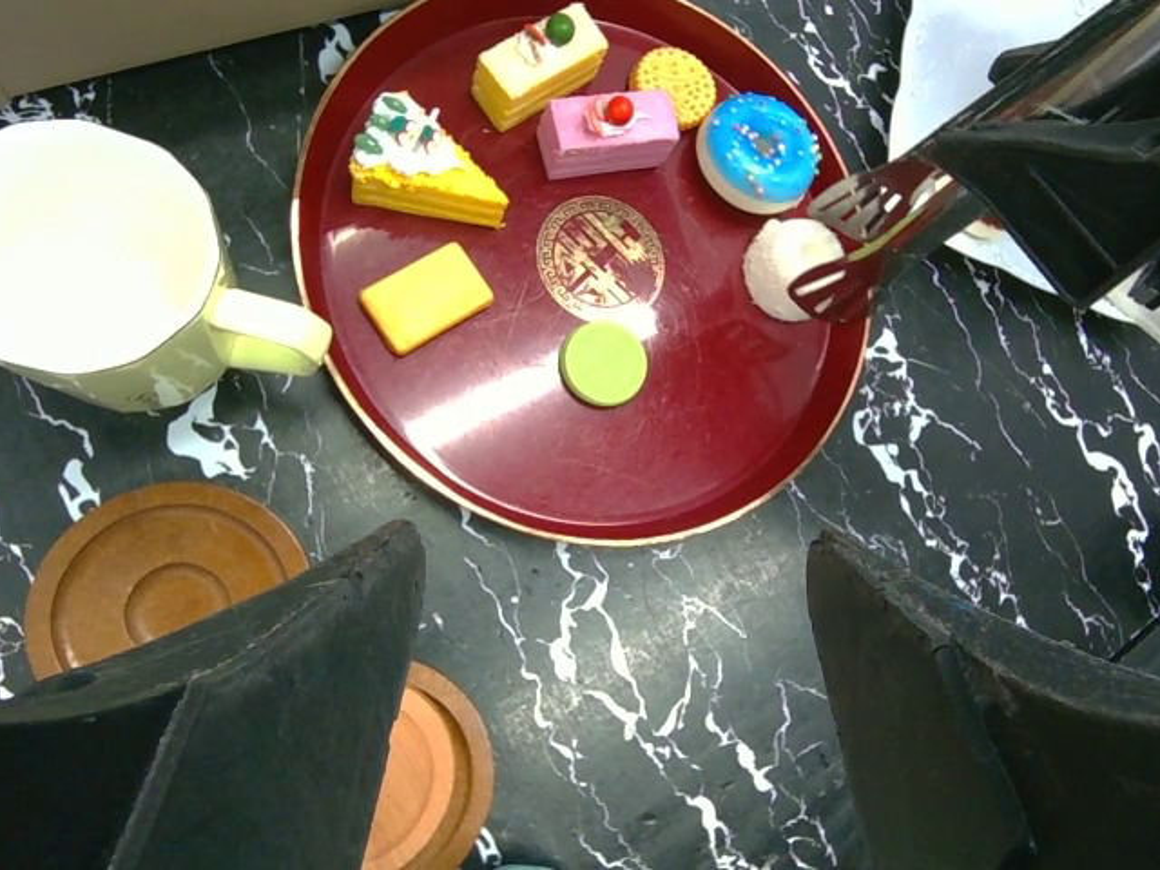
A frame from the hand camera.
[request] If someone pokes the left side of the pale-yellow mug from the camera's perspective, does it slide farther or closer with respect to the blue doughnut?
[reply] closer
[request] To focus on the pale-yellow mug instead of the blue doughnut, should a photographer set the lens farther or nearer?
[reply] nearer
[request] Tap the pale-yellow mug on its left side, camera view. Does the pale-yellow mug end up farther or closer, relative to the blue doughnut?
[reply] closer
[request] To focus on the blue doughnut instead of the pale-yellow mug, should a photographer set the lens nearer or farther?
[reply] farther
